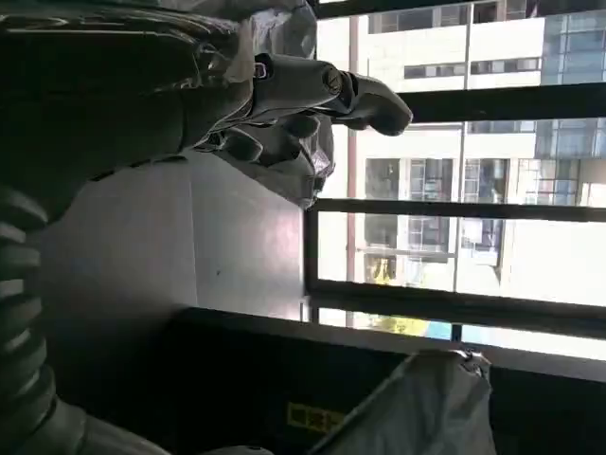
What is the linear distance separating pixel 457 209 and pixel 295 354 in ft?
5.885

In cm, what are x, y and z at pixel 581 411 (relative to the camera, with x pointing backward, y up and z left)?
(-25.4, -11.9, -18.0)

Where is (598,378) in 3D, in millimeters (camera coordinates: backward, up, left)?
(-252, -97, -190)

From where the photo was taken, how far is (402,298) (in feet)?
6.873

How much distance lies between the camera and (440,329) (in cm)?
202.9

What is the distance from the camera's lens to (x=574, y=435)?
0.843 feet

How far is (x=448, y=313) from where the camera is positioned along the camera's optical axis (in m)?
2.003

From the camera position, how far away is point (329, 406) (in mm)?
319

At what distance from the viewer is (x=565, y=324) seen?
5.837 ft

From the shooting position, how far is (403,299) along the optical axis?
2.095 m

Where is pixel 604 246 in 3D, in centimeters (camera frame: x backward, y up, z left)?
(-173.4, -8.6, -132.9)

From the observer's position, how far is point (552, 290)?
184.1cm

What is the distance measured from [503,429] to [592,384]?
65 millimetres

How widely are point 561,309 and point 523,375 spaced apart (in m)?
1.847

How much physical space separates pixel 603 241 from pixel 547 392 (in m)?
1.879

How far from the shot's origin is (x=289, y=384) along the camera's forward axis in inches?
13.00
